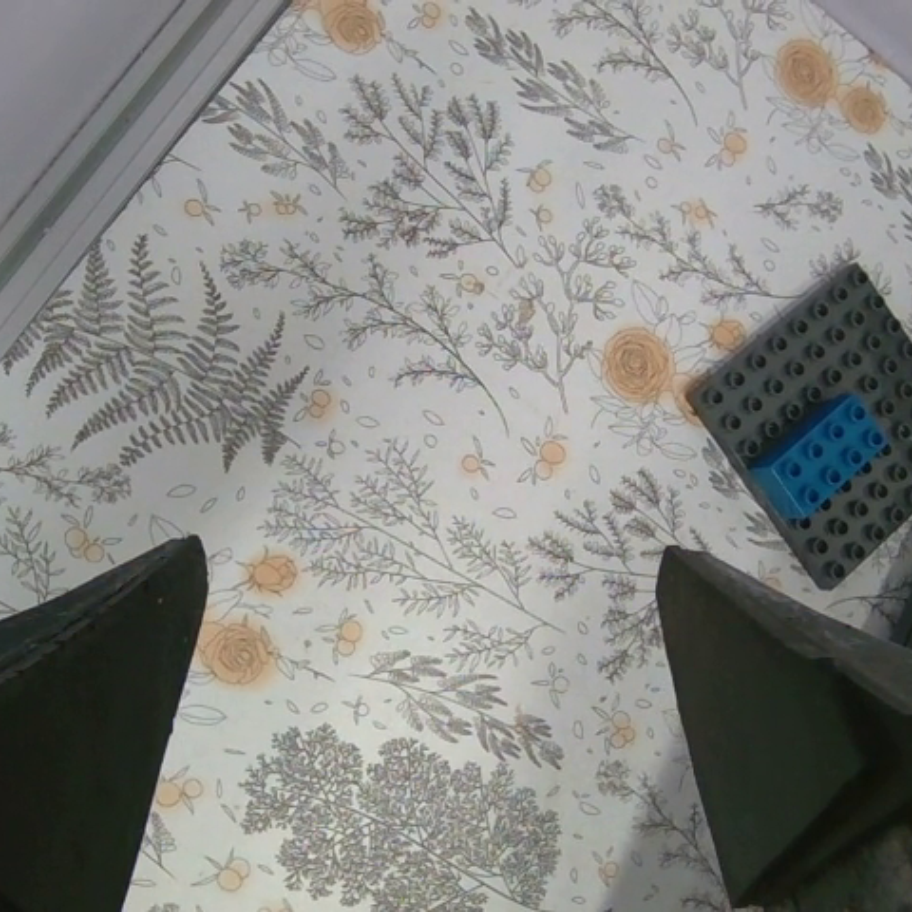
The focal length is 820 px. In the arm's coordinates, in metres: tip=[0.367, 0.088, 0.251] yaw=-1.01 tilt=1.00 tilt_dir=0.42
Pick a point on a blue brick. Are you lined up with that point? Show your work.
Blue brick: at (829, 447)
Going straight down, the gripper lands at: (319, 560)
Error right in the picture ≈ 0.249 m
Error up in the picture ≈ 0.058 m
Picture right, in the arm's axes = (cos(yaw), sin(yaw)) = (cos(-1.01), sin(-1.01)) = (0.532, -0.847)
Picture up, in the arm's axes = (-sin(yaw), cos(yaw)) = (0.847, 0.532)
Move = error right × picture right + error up × picture up = 0.249 × (0.532, -0.847) + 0.058 × (0.847, 0.532) = (0.182, -0.180) m
Target = tip + move = (0.367, 0.088) + (0.182, -0.180) = (0.549, -0.092) m
Length of the move = √(0.182² + (-0.180)²) = 0.256 m
Lined up (within 0.02 m)? 0.256 ≥ 0.02, so no
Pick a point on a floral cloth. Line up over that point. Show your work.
Floral cloth: at (493, 204)
Going straight down, the gripper lands at: (319, 560)
Error right in the picture ≈ 0.082 m
Error up in the picture ≈ 0.179 m
Picture right, in the arm's axes = (cos(yaw), sin(yaw)) = (cos(-1.01), sin(-1.01)) = (0.532, -0.847)
Picture up, in the arm's axes = (-sin(yaw), cos(yaw)) = (0.847, 0.532)
Move = error right × picture right + error up × picture up = 0.082 × (0.532, -0.847) + 0.179 × (0.847, 0.532) = (0.195, 0.026) m
Target = tip + move = (0.367, 0.088) + (0.195, 0.026) = (0.562, 0.114) m
Length of the move = √(0.195² + 0.026²) = 0.197 m
Lined up before the move (within 0.02 m)? 0.197 ≥ 0.02, so no
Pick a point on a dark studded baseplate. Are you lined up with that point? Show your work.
Dark studded baseplate: at (835, 350)
Going straight down, the gripper lands at: (319, 560)
Error right in the picture ≈ 0.271 m
Error up in the picture ≈ 0.113 m
Picture right, in the arm's axes = (cos(yaw), sin(yaw)) = (cos(-1.01), sin(-1.01)) = (0.532, -0.847)
Picture up, in the arm's axes = (-sin(yaw), cos(yaw)) = (0.847, 0.532)
Move = error right × picture right + error up × picture up = 0.271 × (0.532, -0.847) + 0.113 × (0.847, 0.532) = (0.240, -0.169) m
Target = tip + move = (0.367, 0.088) + (0.240, -0.169) = (0.607, -0.081) m
Length of the move = √(0.240² + (-0.169)²) = 0.294 m
Lined up (within 0.02 m)? 0.294 ≥ 0.02, so no
